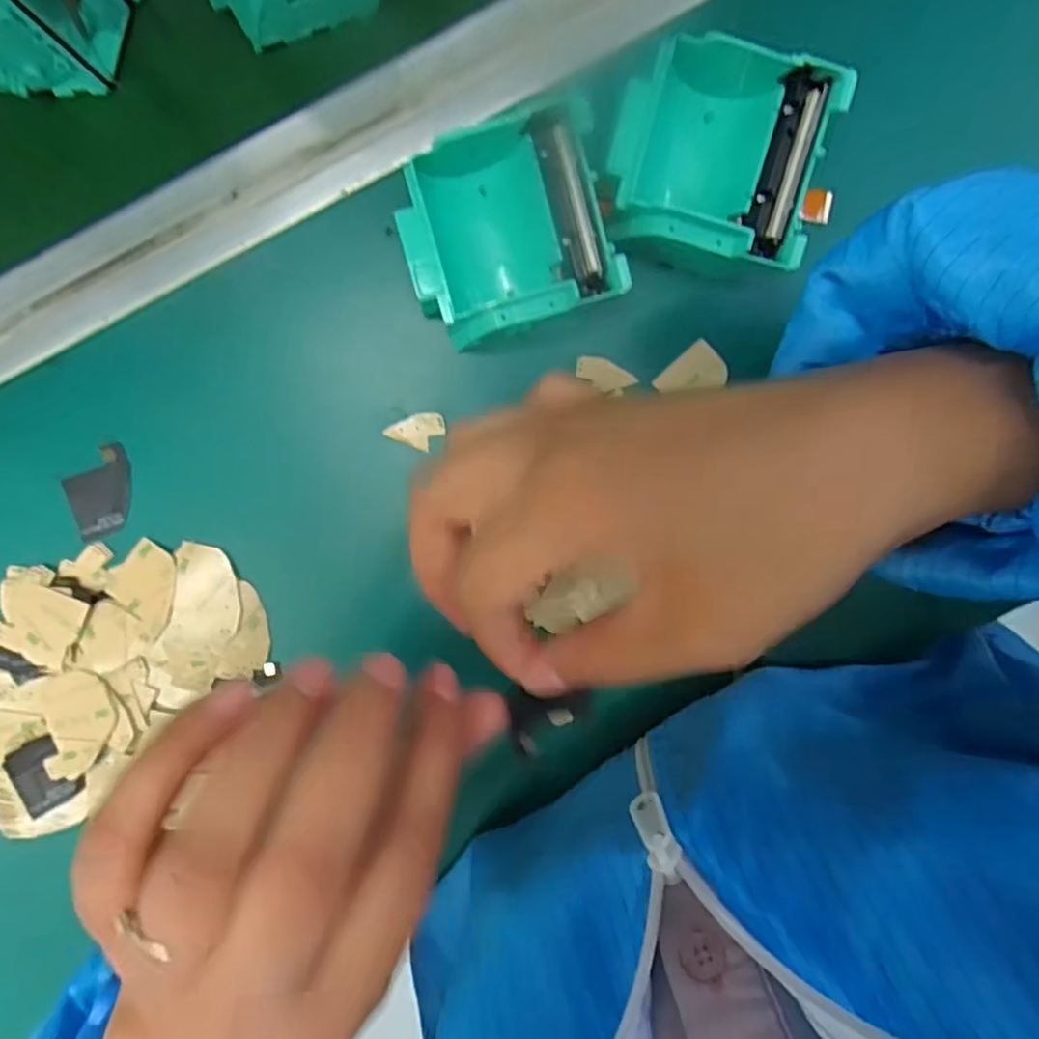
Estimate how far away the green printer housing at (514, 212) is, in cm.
26.3
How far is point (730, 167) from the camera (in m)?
0.238
